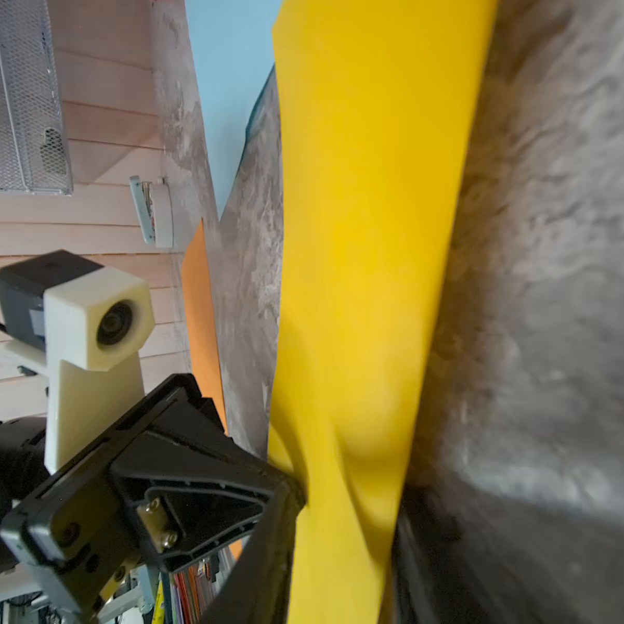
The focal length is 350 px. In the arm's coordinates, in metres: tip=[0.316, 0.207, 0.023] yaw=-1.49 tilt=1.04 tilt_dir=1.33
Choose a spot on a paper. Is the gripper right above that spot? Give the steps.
Paper: pixel (368, 216)
Where the gripper would land: (372, 496)
Offset right in the image: about 0.000 m
Offset up in the image: about 0.072 m
Image right, in the arm's axes = (cos(yaw), sin(yaw)) = (cos(-1.49), sin(-1.49)) = (0.081, -0.997)
Image up, in the arm's axes = (-sin(yaw), cos(yaw)) = (0.997, 0.081)
Move = offset right * image right + offset up * image up = 0.000 * (0.081, -0.997) + 0.072 * (0.997, 0.081) = (0.072, 0.006) m
New position = tip + move = (0.316, 0.207) + (0.072, 0.006) = (0.388, 0.213) m
Length of the move = sqrt(0.072^2 + 0.006^2) = 0.072 m
Lined up (within 0.02 m)? 0.072 >= 0.02, so no
